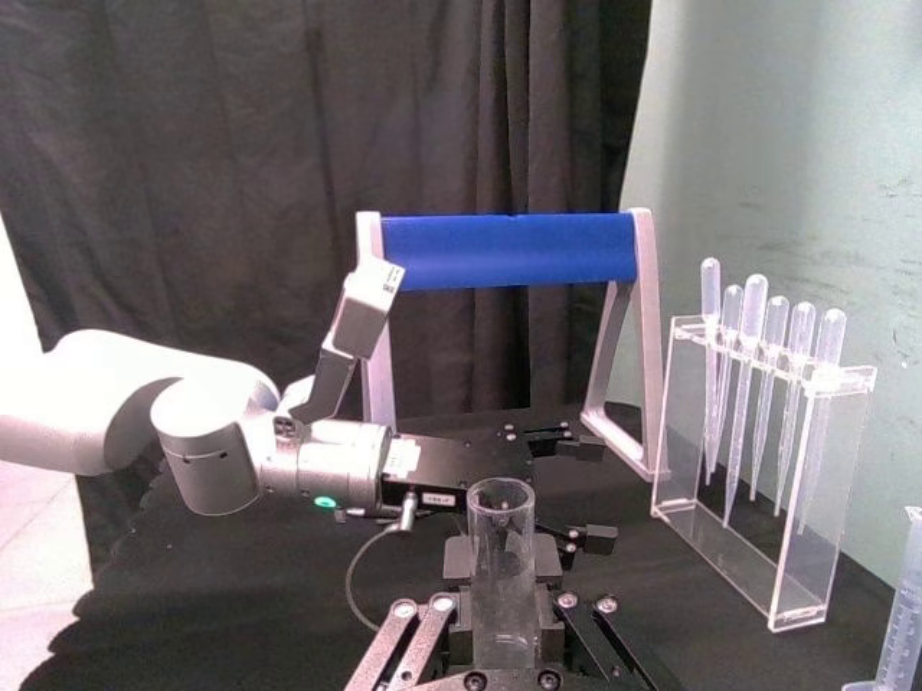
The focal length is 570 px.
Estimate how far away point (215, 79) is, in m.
1.078
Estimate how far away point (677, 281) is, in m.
1.168
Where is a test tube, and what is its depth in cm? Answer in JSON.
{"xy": [500, 503], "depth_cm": 15.2}
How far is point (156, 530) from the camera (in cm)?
51.5
